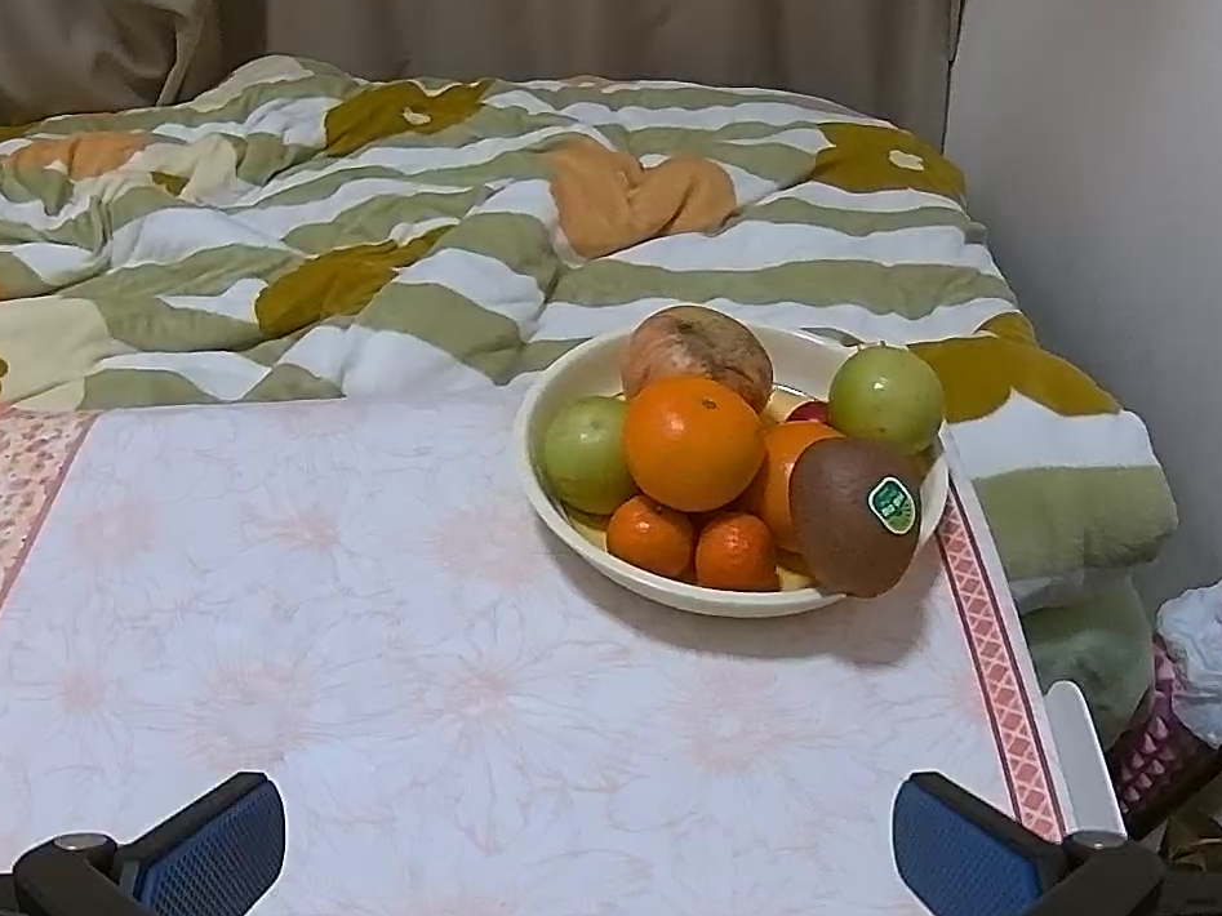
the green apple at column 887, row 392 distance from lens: 0.408 meters
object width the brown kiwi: 0.049 meters
